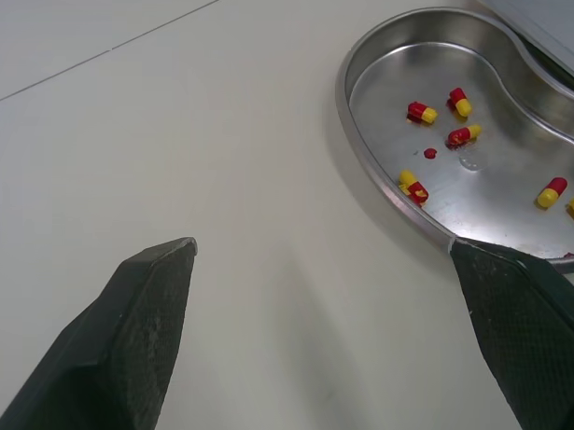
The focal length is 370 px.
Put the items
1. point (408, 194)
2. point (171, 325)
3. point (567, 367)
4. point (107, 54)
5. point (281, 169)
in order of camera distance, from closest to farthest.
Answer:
point (567, 367)
point (171, 325)
point (408, 194)
point (281, 169)
point (107, 54)

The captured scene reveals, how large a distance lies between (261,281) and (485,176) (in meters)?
0.131

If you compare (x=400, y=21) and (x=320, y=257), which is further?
(x=400, y=21)

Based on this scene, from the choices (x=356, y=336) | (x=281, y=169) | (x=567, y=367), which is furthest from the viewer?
(x=281, y=169)

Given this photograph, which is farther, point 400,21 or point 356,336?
point 400,21

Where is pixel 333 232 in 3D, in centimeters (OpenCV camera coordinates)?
(2.5, 0.9, 19.6)

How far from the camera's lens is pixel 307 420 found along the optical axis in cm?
15.9

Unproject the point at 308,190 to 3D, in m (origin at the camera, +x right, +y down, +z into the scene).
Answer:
(0.012, -0.014, 0.210)

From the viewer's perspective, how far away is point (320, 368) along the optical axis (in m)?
0.166

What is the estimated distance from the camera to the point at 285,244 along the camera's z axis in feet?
0.642

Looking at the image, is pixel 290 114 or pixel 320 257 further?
pixel 290 114

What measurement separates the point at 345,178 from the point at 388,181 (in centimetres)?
3.6

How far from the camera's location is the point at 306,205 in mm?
205

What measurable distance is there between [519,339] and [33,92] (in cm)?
35.4

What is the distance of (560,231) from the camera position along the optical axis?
0.578 ft

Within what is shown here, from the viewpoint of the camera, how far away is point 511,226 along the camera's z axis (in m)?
0.182

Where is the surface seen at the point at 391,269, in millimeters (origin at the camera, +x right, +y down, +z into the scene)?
(52, 27, 183)

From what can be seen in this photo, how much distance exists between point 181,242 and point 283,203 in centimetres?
11.7

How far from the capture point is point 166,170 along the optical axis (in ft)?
0.769

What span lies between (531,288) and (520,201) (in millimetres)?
141

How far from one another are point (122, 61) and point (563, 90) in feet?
0.981

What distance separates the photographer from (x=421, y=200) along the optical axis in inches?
7.53

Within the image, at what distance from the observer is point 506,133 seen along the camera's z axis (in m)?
0.204
